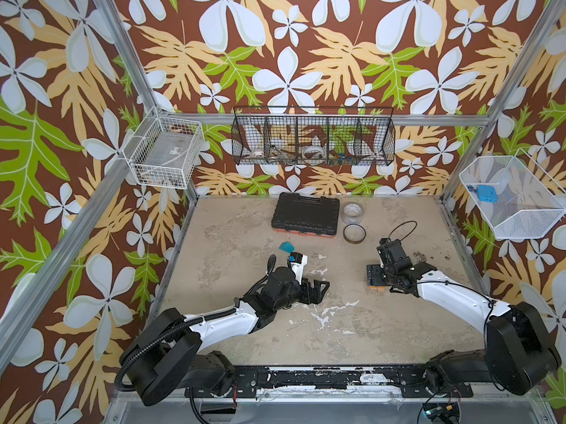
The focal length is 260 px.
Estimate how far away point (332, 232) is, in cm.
104.5
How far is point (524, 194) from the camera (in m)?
0.809
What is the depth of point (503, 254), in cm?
89.6
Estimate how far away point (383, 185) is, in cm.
120.9
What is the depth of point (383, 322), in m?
0.869
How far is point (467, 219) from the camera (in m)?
1.110
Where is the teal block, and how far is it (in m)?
(286, 246), 1.031 m
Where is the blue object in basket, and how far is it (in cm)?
(486, 193), 87.3 cm
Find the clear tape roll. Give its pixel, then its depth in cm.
(352, 213), 116.4 cm
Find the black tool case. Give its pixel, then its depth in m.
(316, 217), 1.087 m
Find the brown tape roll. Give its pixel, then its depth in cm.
(353, 233), 109.3 cm
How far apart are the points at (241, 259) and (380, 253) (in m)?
0.548
